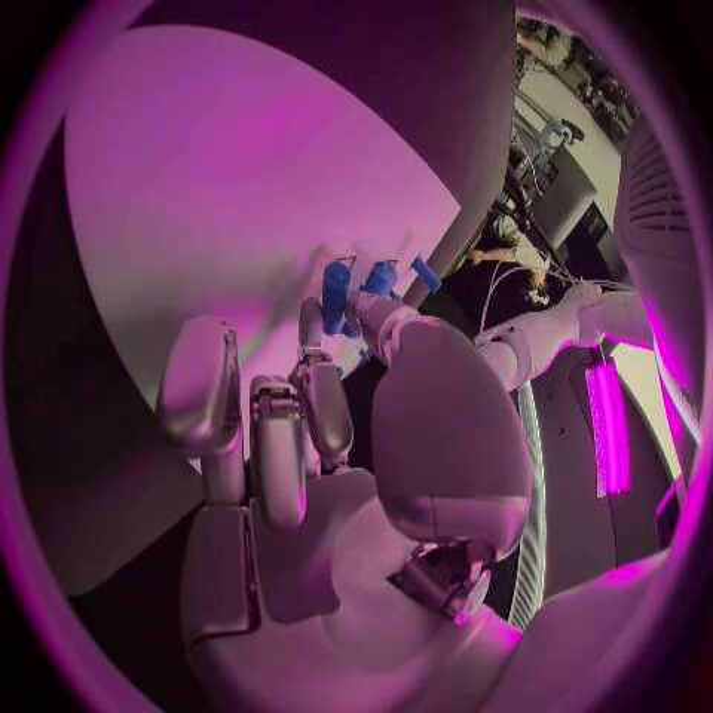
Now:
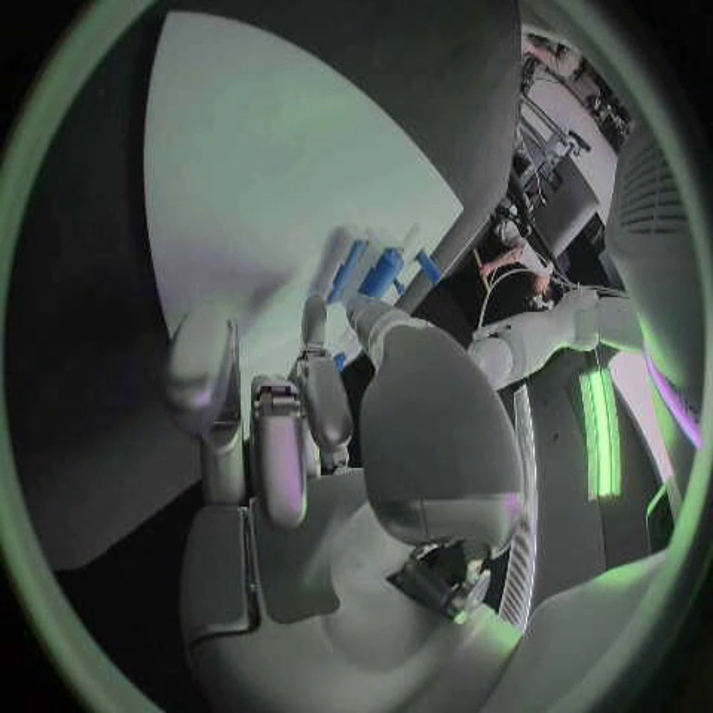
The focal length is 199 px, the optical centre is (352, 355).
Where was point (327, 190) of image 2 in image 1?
[301, 204]
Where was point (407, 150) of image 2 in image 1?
[395, 149]
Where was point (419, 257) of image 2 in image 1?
[415, 264]
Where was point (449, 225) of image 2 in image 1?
[446, 226]
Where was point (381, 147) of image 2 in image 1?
[362, 147]
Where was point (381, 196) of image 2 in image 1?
[367, 204]
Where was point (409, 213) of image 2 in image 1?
[401, 218]
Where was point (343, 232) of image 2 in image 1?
[326, 248]
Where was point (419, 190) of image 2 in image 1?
[412, 193]
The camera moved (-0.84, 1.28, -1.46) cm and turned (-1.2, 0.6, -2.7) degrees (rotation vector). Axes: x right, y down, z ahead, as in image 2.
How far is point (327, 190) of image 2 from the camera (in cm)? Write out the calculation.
In image 1: (301, 204)
Lens distortion: too large to triangulate
Depth by eye ≈ 9.5 cm
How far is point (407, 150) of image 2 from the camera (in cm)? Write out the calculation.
In image 1: (395, 149)
Lens distortion: too large to triangulate
Depth by eye ≈ 10.6 cm
